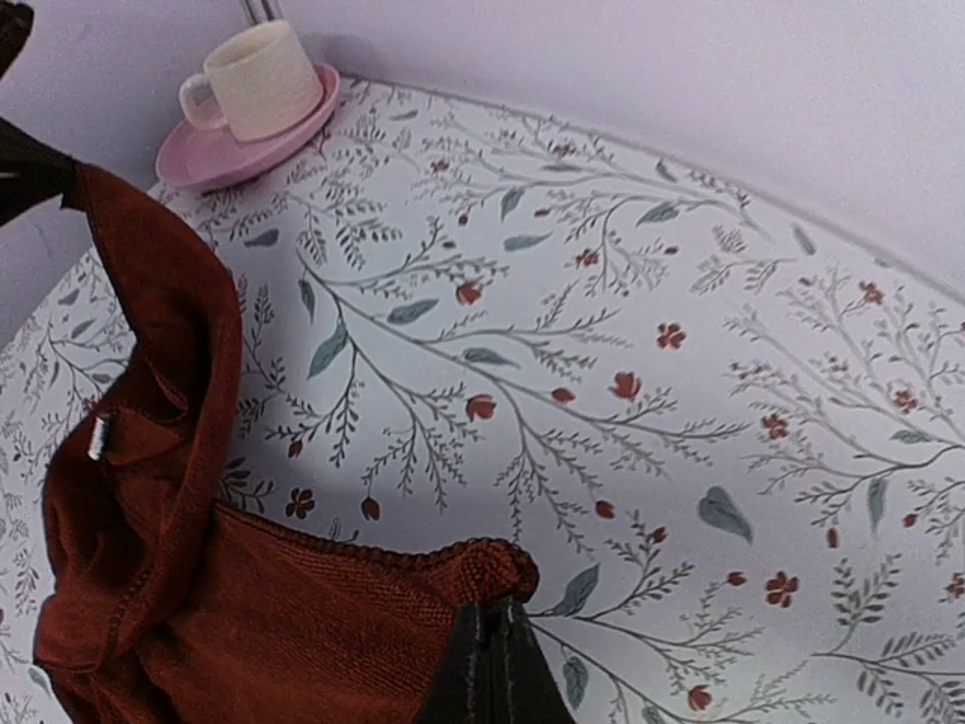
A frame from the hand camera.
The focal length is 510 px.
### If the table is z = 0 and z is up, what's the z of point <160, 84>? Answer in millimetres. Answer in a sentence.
Its height is 66 mm.

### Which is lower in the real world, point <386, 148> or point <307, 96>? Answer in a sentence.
It's point <386, 148>.

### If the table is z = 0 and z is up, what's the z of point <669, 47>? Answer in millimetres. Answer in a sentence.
Its height is 79 mm.

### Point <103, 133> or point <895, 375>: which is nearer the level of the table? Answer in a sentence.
Point <895, 375> is lower.

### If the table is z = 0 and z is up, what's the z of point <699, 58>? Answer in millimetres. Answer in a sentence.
It's 77 mm up.

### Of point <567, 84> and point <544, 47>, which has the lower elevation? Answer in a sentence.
It's point <567, 84>.

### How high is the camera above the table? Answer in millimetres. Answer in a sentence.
The camera is at 230 mm.

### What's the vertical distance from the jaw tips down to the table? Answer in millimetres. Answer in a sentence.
The tips are 124 mm up.

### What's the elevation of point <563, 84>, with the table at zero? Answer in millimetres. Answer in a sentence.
It's 24 mm up.

